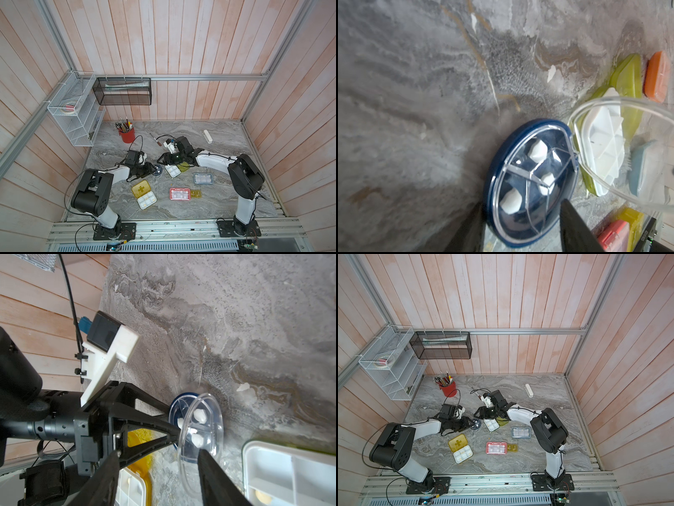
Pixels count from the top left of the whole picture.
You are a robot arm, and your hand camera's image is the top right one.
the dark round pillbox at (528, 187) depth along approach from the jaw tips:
1.2 cm
